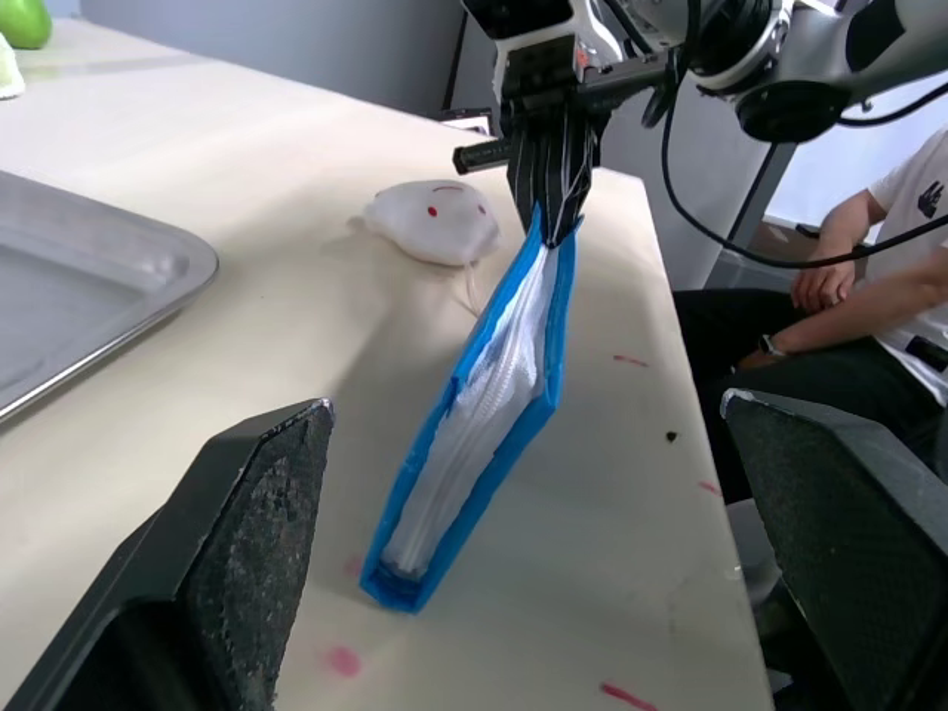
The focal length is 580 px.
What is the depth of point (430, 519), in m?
0.167
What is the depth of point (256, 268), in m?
0.323
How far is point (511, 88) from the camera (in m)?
0.270
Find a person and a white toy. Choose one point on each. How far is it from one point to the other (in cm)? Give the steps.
Person: pixel (874, 283), depth ≈ 98.6 cm
White toy: pixel (433, 222), depth ≈ 37.3 cm
Difference across the image ≈ 71.0 cm
Depth difference = 98.6 - 37.3 = 61.3 cm
Distance = sqrt(difference across the image^2 + depth difference^2) = sqrt(71.0^2 + 61.3^2) = 93.8 cm
